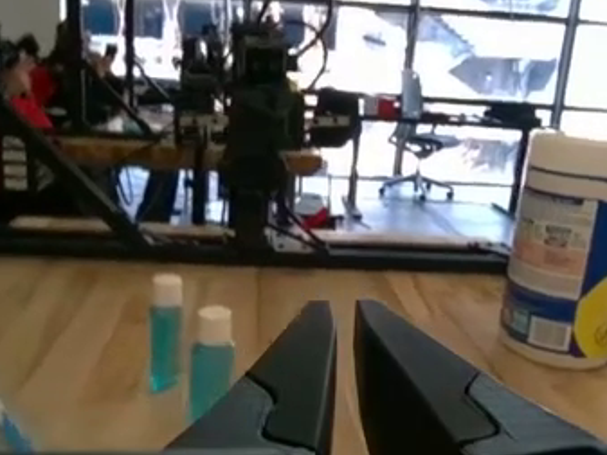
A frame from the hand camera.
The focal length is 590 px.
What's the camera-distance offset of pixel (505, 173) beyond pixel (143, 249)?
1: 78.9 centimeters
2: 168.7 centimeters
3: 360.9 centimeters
3
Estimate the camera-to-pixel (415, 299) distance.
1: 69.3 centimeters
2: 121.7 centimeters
1
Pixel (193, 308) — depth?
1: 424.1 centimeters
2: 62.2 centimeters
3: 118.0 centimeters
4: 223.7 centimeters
2
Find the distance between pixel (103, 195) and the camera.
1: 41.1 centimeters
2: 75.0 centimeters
2
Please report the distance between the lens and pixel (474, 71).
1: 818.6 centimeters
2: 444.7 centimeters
2
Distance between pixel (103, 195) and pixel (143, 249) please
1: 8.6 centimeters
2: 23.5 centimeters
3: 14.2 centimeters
1
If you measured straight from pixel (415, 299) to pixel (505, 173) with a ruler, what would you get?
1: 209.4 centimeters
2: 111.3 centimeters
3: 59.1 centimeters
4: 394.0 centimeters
4
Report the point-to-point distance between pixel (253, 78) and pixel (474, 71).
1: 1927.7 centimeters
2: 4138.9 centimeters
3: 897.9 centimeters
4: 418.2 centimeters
4
